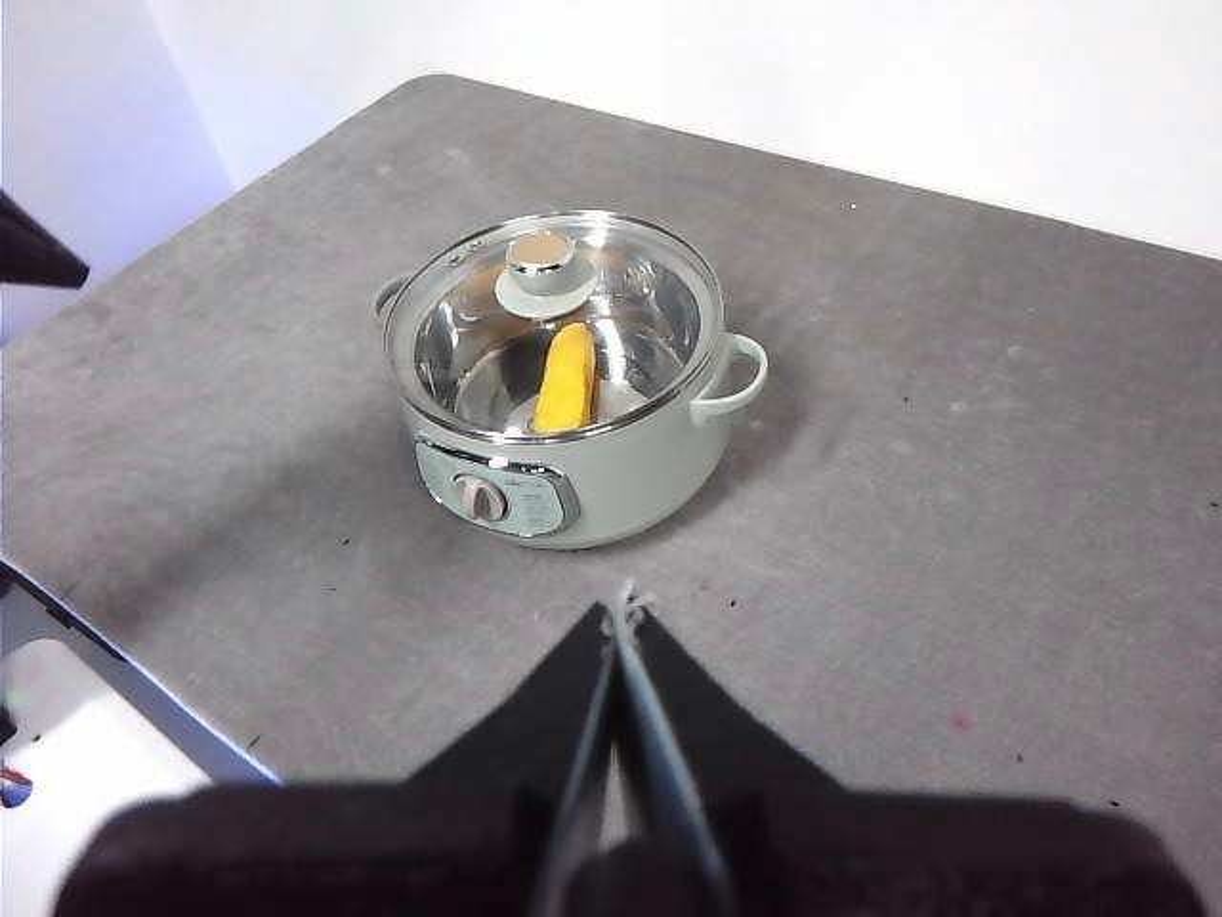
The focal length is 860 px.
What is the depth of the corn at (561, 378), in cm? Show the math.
Real size: about 4.0 cm
Edges: (543, 376), (596, 382)
Apparent size = sqrt((596 - 543)^2 + (382 - 376)^2) = 53 px
Depth = focal length * real size / apparent size = 860 * 4.0 / 53 = 64.9 cm
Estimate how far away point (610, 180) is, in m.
0.93
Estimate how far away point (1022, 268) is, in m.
0.78
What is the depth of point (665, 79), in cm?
95.8
